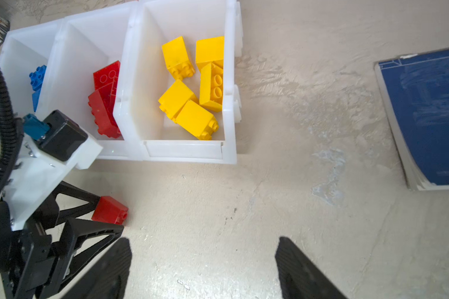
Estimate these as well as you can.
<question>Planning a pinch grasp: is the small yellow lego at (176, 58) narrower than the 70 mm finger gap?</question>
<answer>Yes.</answer>
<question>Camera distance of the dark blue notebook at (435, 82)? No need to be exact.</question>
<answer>About 20 cm.</answer>
